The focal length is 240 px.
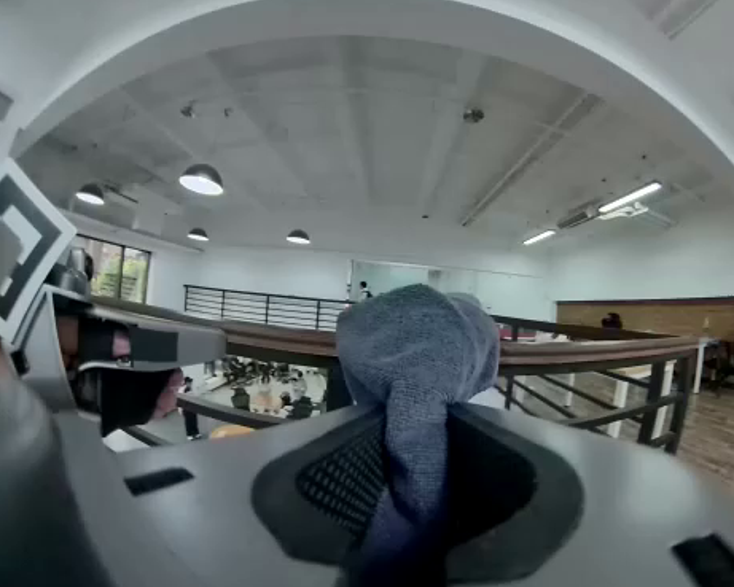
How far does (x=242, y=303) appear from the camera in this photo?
7493mm

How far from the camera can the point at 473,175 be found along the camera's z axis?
4.153 meters

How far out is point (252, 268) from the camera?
750.6cm

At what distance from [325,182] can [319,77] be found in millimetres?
2946

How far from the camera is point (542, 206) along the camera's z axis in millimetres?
4316

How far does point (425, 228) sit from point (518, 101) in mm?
4577

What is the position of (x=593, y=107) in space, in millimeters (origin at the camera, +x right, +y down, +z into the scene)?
(2510, -2226, 1593)

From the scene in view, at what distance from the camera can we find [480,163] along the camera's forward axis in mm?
3704

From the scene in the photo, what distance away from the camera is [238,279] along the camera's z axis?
24.848 ft

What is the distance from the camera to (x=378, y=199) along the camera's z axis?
6027 mm

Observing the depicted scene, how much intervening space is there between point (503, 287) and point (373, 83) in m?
6.072

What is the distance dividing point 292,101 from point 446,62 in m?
2.148

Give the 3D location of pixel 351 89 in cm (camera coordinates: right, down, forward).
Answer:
(-32.1, -264.8, 263.6)

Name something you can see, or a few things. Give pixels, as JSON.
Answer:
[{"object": "cloth", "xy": [413, 347]}]

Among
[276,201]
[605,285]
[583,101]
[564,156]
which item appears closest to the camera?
[583,101]

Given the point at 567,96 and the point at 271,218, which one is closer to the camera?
the point at 567,96

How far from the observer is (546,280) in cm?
606.8

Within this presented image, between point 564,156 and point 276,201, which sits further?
point 276,201
